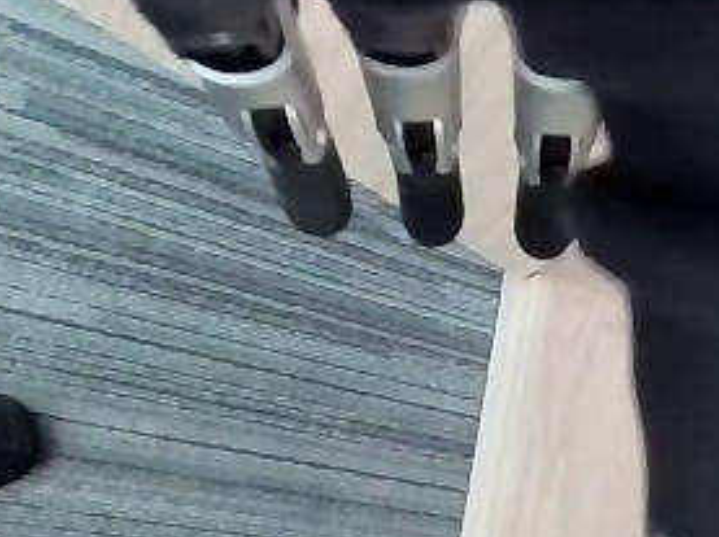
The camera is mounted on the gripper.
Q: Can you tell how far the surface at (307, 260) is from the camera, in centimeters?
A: The camera is 63.2 cm from the surface at (307, 260).
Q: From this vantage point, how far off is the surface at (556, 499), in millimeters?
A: 569 mm.
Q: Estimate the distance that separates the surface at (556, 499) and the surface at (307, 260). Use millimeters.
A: I'd say 265 mm.
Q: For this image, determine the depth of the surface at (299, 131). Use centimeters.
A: Its depth is about 15.4 cm.
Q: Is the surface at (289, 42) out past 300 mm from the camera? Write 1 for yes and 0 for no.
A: 0
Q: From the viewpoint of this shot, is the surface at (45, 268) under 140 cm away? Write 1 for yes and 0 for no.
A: 1
